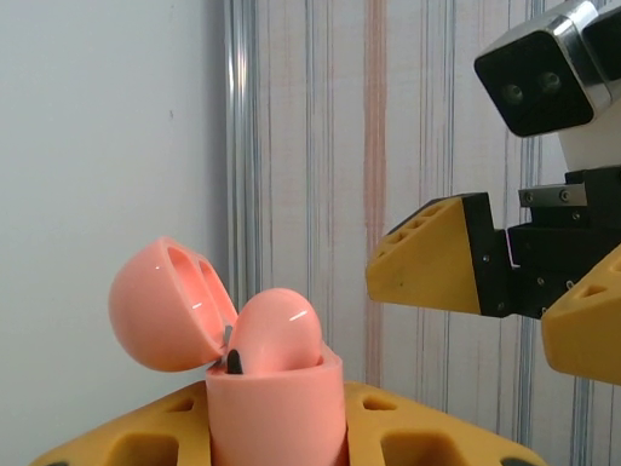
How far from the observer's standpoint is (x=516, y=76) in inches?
7.64

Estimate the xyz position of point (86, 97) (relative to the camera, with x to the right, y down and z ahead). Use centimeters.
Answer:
(-31.5, -19.1, 64.5)

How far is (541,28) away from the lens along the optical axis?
6.85 inches

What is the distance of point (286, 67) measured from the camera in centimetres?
83.3

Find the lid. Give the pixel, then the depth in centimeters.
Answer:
(166, 301), 9.0 centimeters

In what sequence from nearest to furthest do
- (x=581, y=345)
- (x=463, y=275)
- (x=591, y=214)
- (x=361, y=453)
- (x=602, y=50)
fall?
(x=361, y=453) → (x=581, y=345) → (x=602, y=50) → (x=591, y=214) → (x=463, y=275)

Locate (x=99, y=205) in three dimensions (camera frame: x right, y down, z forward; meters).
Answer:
(-0.309, -0.041, 0.674)

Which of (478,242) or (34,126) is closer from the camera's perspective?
(478,242)

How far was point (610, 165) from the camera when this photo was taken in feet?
0.657

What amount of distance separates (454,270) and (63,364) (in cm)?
59.2

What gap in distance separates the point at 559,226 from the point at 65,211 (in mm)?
601

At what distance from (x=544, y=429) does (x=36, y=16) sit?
0.892 meters

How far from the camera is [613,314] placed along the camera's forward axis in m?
0.115

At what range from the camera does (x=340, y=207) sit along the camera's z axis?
81.2 cm

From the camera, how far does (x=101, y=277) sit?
26.86 inches

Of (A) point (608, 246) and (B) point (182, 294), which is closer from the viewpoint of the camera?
(B) point (182, 294)

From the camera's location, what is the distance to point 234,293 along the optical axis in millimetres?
904

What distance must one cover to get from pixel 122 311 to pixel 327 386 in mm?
44
